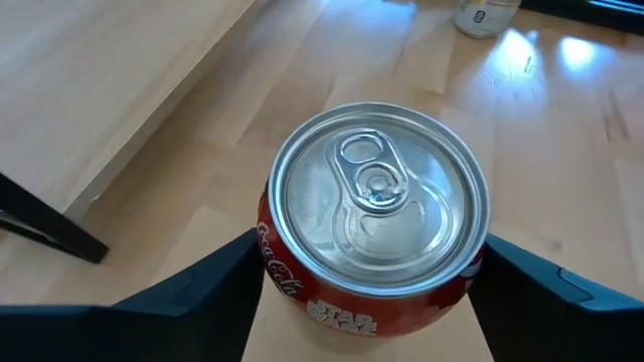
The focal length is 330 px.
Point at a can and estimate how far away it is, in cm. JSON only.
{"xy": [374, 217], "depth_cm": 8.1}
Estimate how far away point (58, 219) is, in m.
0.15
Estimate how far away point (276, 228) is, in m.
0.08
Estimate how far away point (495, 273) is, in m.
0.08
